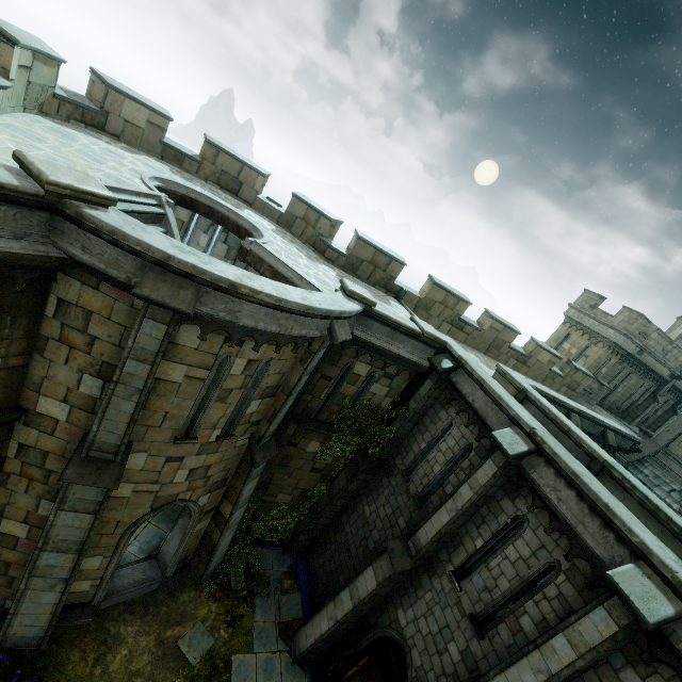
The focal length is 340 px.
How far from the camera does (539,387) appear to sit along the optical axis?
13.6 meters

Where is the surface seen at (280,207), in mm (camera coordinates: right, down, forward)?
(-2499, -5552, 14156)

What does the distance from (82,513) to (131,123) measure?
37.0ft

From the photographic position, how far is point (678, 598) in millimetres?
5242

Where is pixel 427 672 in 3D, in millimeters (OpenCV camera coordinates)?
(2101, 8031, 8250)

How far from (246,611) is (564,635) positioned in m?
9.52

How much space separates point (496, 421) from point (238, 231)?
9780mm

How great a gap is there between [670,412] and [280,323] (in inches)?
1296

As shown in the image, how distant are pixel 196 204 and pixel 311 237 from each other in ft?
13.8

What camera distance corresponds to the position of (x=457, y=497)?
888 centimetres

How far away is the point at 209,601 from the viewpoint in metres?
11.0

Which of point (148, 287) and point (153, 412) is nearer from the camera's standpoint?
point (148, 287)

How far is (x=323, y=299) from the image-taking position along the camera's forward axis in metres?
7.83

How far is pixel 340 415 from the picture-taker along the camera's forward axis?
11.6m

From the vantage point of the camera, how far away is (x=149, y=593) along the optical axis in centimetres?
1059

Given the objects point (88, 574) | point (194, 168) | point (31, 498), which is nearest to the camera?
point (31, 498)

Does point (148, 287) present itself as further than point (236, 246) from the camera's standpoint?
No

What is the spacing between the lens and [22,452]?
710 cm

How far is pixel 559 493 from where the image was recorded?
7164mm

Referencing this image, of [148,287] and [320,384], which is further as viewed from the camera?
[320,384]

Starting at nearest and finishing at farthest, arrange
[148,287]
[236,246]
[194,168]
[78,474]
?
[148,287], [78,474], [194,168], [236,246]

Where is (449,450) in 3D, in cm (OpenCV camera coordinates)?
(323, 327, 1020)

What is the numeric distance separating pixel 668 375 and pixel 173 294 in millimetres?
31238
